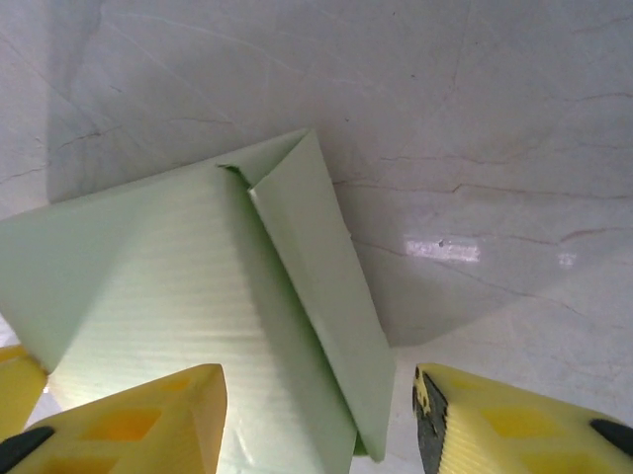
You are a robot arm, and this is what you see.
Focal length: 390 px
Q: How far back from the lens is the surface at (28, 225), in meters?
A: I'd estimate 0.132 m.
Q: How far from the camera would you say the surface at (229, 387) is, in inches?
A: 4.6 in from the camera.
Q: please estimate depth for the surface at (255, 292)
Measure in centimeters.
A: The camera is 9.9 cm from the surface at (255, 292).
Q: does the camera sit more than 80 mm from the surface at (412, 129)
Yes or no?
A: yes
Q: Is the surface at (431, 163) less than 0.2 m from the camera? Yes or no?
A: yes
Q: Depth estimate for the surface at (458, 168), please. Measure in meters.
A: It's about 0.116 m away.
